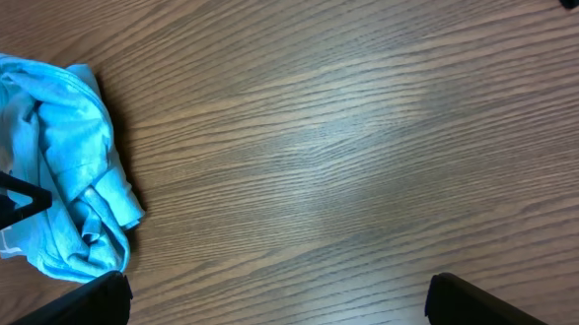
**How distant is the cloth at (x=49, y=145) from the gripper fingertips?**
~32cm

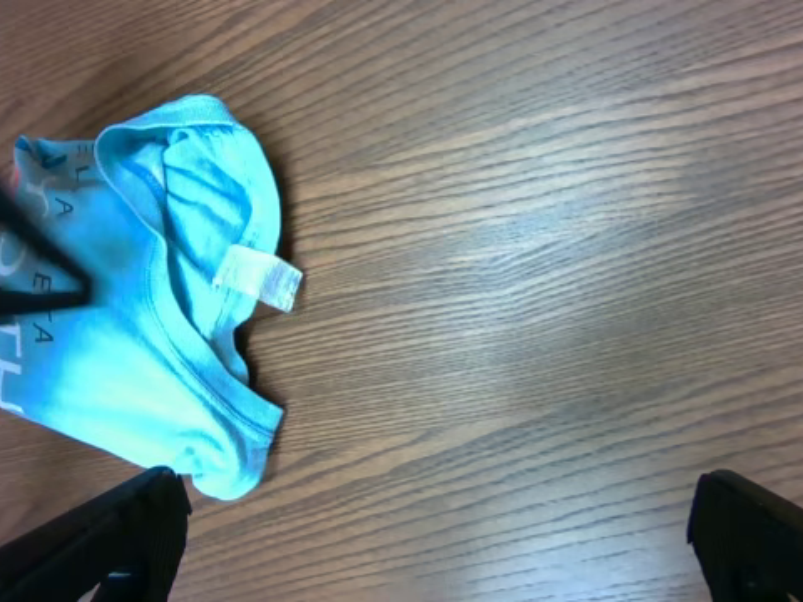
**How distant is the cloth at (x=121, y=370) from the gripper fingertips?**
~28cm

